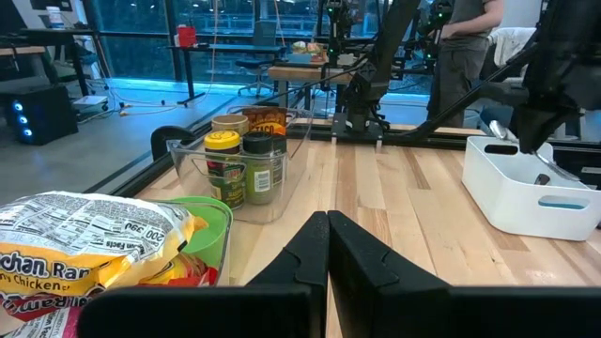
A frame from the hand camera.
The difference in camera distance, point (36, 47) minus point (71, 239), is 10 feet.
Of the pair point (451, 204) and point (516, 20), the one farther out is point (516, 20).
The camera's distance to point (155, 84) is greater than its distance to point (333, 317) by 15 feet.
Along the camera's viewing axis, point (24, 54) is 10 feet out.
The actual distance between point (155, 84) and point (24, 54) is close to 6 feet.
